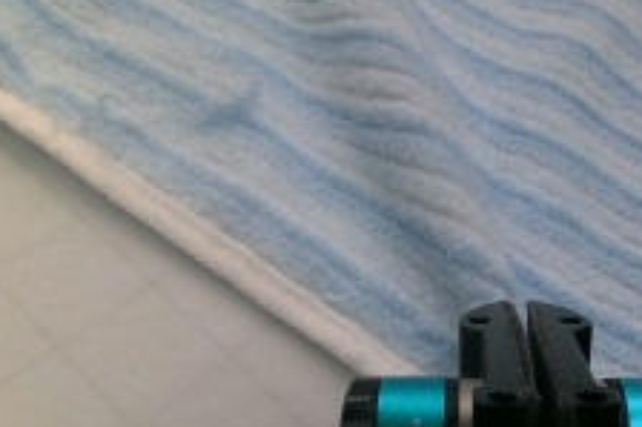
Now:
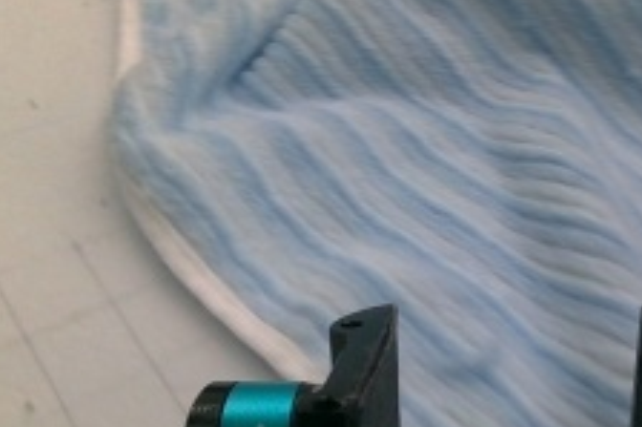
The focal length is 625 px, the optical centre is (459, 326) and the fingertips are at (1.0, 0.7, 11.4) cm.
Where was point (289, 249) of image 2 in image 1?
[33, 28]
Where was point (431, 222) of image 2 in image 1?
out of view
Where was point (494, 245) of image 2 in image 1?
[262, 12]
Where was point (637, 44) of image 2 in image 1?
out of view
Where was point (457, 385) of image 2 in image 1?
[213, 131]
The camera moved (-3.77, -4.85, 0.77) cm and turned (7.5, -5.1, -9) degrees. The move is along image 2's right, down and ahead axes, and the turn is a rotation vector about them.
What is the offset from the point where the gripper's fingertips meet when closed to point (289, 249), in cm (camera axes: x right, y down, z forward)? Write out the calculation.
Match in image 1: (33, 28)
Lens distortion: small
With the camera's turn undone = (33, 28) rotated by (-7.5, 5.1, 9) degrees = (170, 83)
Parallax in y = 83 - 249 = -166 px
Pixels from centre = 83 - 326 = -243 px
Depth = (focal length · move down - pixels from centre · move ahead) / parallax = (625 · (-4.85) - (-243) · 0.77) / (-166) = (-3031.25 - (-187.11)) / (-166) = -2844.14 / (-166) = 17.1 cm
Right of the camera = (x - centre x) · depth / focal length = (289 - 459) · 17.1 / 625 = -4.7 cm
Down from the camera = (y - centre y) · depth / focal length = (249 - 326) · 17.1 / 625 = -2.1 cm
From the fingertips = (right, down, depth) - fingertips = (-4.7, -2.1, 17.1) - (1.0, 0.7, 11.4) = (-5.7, -2.8, 5.7) cm
Is that point where the fingertips would close? no
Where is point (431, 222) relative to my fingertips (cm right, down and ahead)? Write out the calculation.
Match in image 1: out of view, so can't triangulate
Estimated depth ≈ 18.8 cm
Right of the camera = (x - centre x) · depth / focal length = (431 - 459) · 18.8 / 625 = -0.8 cm
Down from the camera = (y - centre y) · depth / focal length = (222 - 326) · 18.8 / 625 = -3.1 cm
From the fingertips = (right, down, depth) - fingertips = (-0.8, -3.1, 18.8) - (1.0, 0.7, 11.4) = (-1.8, -3.8, 7.4) cm
Is that point where the fingertips would close? no
